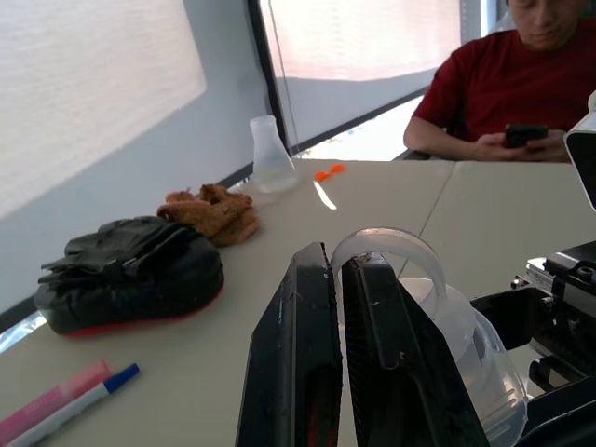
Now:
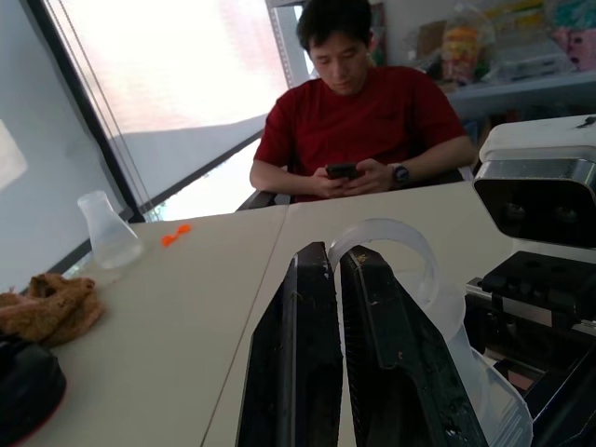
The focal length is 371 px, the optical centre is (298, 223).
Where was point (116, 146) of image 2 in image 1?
[280, 87]
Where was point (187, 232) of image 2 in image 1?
[341, 172]
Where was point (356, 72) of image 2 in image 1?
[566, 19]
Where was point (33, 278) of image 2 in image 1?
[203, 186]
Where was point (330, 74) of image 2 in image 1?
[530, 22]
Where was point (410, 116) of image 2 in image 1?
out of view
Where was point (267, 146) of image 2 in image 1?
[431, 103]
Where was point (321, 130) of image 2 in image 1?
[500, 90]
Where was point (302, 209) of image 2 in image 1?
[472, 167]
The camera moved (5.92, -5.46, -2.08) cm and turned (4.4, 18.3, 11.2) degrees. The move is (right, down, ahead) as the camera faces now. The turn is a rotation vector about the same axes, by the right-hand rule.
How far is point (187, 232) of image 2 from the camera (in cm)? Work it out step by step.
Match in image 1: (341, 172)
Lens distortion: small
With the camera's turn undone = (341, 172) rotated by (-4.4, -18.3, -11.2) degrees = (214, 204)
Parallax in y = 204 − 232 = -28 px
Pixels from centre = 204 − 223 = -19 px
Depth = (focal length × move down − pixels from centre × move ahead) / parallax = (371 × (-5.46) − (-19) × (-2.08)) / (-28) = (-2025.66 − 39.52) / (-28) = -2065.18 / (-28) = 73.8 cm
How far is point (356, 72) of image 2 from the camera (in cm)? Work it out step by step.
Match in image 1: (566, 19)
Lens distortion: small
With the camera's turn undone = (566, 19) rotated by (-4.4, -18.3, -11.2) degrees = (377, 50)
Parallax in y = 50 − 72 = -22 px
Pixels from centre = 50 − 223 = -173 px
Depth = (focal length × move down − pixels from centre × move ahead) / parallax = (371 × (-5.46) − (-173) × (-2.08)) / (-22) = (-2025.66 − 359.84) / (-22) = -2385.5 / (-22) = 108.4 cm
